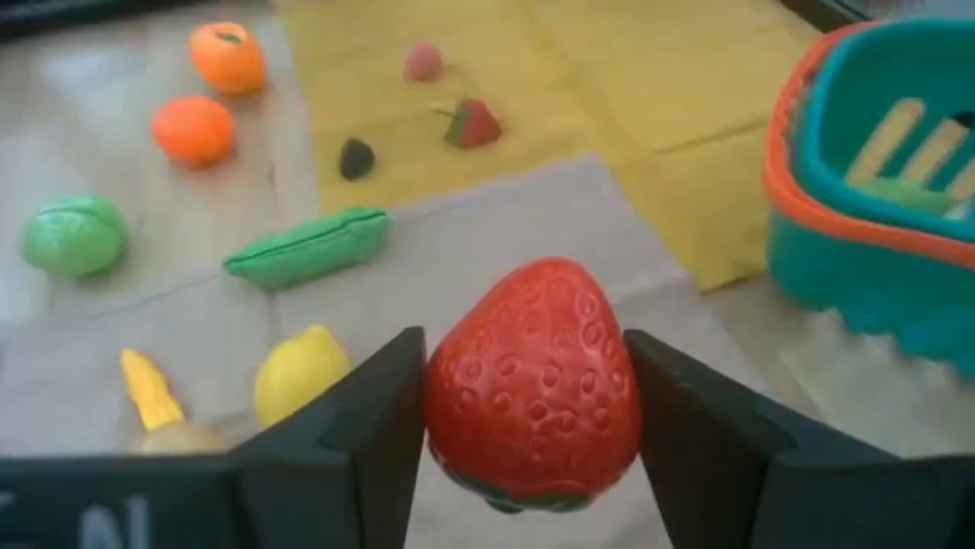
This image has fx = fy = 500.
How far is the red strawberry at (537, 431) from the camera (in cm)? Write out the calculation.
Real size ≈ 4.4 cm
Edges: (493, 287), (562, 510)
Size in the image = √((562 - 493)² + (510 - 287)²) = 233 px
Distance from the camera = focal length × real size / size in the image = 500 × 4.4 / 233 = 9.4 cm
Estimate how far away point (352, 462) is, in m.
0.059
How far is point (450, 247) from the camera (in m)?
0.312
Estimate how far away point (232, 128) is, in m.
0.366
